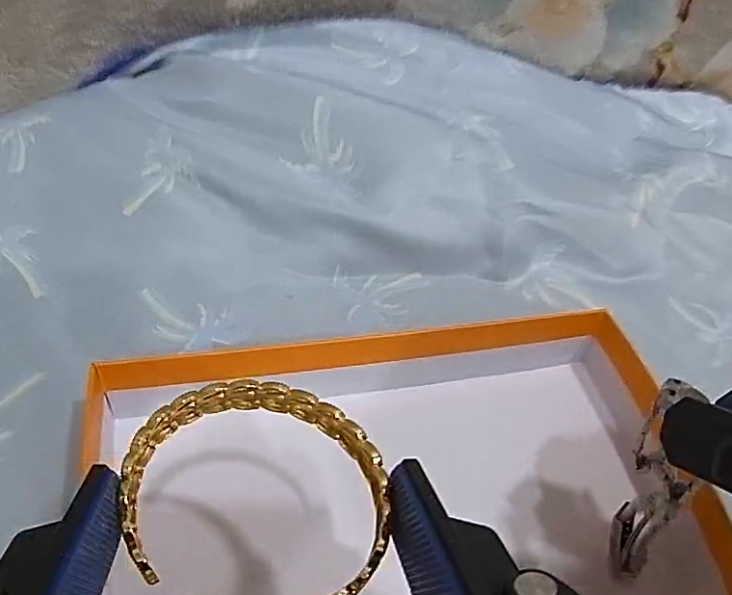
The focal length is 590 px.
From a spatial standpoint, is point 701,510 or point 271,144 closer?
point 701,510

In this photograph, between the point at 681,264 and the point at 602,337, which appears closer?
the point at 602,337

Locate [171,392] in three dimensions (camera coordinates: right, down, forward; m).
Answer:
(-0.068, 0.034, 0.200)

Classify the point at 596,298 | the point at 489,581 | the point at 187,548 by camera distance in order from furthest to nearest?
the point at 596,298 > the point at 187,548 > the point at 489,581

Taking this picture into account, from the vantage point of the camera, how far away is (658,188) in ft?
1.03

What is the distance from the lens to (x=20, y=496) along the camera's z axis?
17.1cm

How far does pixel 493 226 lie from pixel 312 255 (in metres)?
0.09

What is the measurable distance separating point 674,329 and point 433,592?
239 millimetres

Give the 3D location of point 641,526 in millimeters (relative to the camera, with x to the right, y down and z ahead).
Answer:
(94, 72, 170)

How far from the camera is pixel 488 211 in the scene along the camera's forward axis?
0.29m

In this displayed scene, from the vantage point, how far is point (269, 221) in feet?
0.91

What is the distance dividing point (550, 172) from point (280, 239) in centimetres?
14.8

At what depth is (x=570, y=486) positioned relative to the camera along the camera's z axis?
0.677ft

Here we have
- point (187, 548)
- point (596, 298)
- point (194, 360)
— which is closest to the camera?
point (187, 548)

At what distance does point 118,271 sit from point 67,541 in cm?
19.0

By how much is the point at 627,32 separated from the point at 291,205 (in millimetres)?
282

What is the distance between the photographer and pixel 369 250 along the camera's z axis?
276 millimetres

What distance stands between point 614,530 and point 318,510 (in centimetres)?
10.5

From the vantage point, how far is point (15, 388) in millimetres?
201

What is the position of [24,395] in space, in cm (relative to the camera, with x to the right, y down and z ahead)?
(-13.1, 3.8, 20.0)

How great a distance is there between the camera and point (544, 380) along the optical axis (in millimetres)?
241

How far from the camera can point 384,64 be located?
1.063 feet

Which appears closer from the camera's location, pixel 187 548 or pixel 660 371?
pixel 187 548
